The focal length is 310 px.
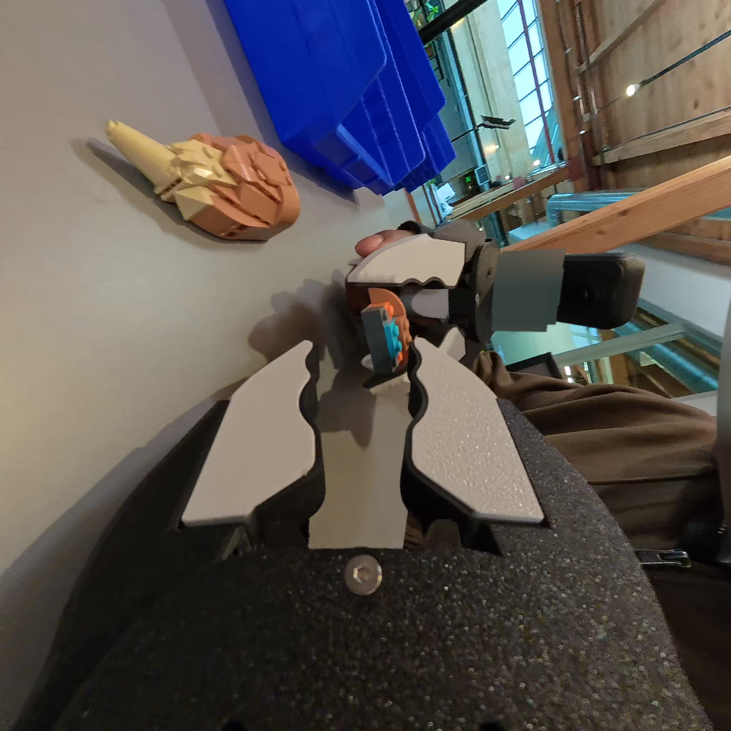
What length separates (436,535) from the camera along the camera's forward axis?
0.06 metres

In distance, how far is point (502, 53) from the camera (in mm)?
4926

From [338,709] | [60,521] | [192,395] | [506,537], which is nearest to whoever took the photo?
[338,709]

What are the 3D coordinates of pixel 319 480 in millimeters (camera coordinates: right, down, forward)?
(-11, 28, 74)

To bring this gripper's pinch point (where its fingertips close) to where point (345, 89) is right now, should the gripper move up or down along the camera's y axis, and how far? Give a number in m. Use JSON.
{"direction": "up", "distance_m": 0.195}

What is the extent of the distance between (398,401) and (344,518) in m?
0.17

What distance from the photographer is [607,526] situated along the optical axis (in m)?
0.06

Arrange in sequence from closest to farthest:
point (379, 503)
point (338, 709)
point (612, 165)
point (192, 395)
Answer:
point (338, 709), point (192, 395), point (379, 503), point (612, 165)

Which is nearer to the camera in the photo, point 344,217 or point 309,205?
point 309,205

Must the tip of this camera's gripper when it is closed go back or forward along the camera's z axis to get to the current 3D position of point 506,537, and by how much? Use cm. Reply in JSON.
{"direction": "back", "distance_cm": 8.5}

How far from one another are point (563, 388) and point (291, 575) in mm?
438

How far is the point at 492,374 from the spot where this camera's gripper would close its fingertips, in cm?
33.7

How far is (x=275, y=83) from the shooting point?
248 mm

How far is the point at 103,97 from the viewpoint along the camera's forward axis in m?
0.13

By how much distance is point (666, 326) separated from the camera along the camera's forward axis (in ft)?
8.67

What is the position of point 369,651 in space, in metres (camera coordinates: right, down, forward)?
(0.001, 0.039, 0.042)

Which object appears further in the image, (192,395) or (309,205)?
(309,205)

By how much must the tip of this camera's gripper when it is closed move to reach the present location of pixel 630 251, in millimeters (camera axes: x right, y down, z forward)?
(3239, -1388, 3601)

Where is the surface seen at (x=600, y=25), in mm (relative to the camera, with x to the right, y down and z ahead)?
(2957, -4278, 3857)

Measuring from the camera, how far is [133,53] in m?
0.15

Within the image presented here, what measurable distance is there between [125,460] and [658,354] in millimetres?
4616

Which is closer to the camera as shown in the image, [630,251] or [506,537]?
[506,537]

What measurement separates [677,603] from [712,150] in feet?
15.53

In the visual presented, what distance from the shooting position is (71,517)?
0.08m

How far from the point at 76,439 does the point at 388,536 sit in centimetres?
20.6

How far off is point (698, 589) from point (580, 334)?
4540 mm

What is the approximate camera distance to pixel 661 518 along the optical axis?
23.5cm
